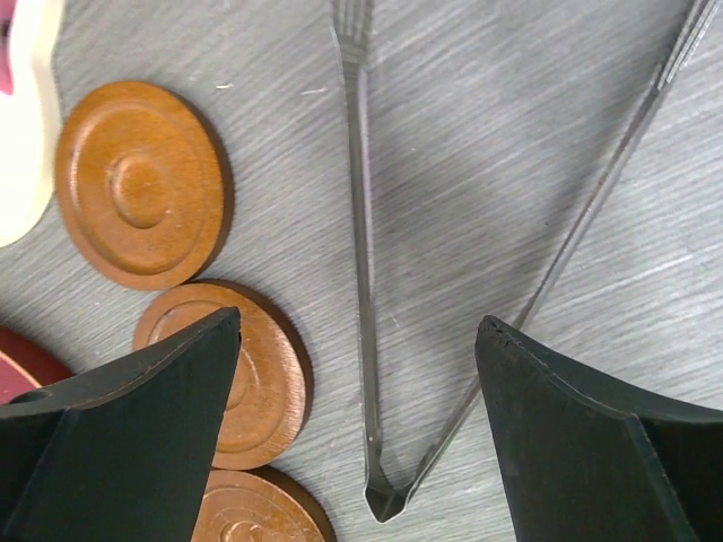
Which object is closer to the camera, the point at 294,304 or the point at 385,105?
the point at 385,105

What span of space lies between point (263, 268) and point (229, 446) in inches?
4.12

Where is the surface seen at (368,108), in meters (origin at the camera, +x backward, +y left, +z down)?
(-0.200, -0.003, -0.073)

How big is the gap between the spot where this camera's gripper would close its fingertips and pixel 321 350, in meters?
0.086

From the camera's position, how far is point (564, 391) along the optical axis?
0.083m

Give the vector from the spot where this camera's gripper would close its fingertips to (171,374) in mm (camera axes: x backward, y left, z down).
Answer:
(51, 40, 5)

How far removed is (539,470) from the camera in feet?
0.310

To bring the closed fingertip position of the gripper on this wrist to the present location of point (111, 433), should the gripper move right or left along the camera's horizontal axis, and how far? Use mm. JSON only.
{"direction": "left", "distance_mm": 41}

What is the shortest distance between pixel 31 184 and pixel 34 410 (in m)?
0.240

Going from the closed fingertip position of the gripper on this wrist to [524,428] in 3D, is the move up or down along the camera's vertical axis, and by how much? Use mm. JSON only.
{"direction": "down", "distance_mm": 19}

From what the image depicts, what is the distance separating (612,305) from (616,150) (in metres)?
0.064

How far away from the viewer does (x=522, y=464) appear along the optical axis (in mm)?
104

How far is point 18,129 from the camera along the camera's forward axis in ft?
0.816

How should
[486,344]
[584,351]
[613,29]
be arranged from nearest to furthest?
[486,344] → [613,29] → [584,351]

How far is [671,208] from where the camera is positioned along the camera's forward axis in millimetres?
174

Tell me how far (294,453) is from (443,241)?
0.479 feet

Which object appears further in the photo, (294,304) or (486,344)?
(294,304)

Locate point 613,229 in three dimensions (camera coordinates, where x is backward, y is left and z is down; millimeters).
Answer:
(-182, -104, -17)

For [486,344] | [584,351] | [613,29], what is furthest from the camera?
[584,351]

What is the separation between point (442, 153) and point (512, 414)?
4.80 inches

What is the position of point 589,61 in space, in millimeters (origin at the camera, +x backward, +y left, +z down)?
(-173, -89, -82)

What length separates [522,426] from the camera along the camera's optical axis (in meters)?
0.104

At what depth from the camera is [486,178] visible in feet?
0.630

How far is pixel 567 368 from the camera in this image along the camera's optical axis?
0.095 m

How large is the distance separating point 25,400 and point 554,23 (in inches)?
8.07

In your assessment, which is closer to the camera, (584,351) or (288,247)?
(584,351)

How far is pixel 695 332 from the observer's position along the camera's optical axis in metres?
0.182
